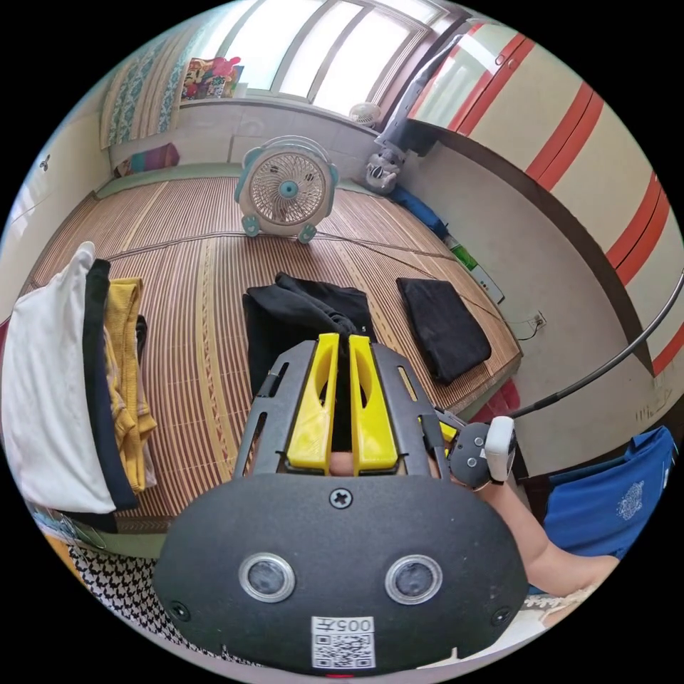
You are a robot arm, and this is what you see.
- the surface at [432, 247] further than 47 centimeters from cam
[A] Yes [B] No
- A
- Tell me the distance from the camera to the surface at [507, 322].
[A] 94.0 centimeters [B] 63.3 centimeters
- A
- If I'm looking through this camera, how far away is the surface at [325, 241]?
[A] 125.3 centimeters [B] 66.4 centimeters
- B
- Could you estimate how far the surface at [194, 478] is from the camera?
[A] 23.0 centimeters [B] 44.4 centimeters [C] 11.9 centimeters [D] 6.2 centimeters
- A
